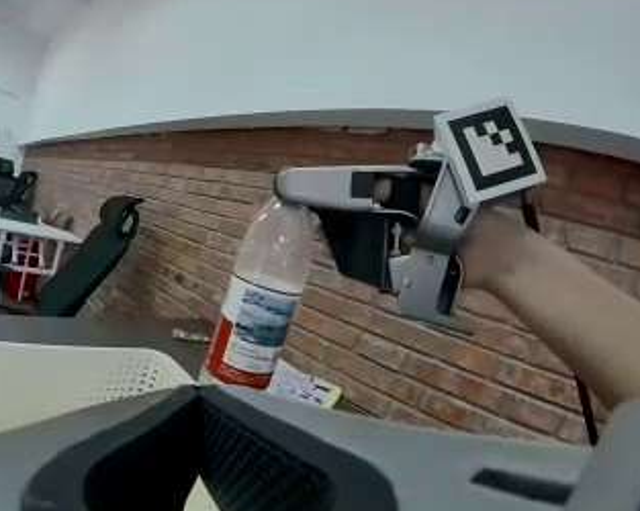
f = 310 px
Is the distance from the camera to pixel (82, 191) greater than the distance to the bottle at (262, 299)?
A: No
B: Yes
B
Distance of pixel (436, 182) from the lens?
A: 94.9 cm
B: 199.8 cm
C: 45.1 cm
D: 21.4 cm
D
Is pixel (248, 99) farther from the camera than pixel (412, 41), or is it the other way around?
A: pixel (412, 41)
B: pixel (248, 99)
B
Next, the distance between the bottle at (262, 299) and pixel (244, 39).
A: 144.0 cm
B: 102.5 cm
B
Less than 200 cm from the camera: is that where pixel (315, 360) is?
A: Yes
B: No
A
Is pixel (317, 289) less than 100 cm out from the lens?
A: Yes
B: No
A
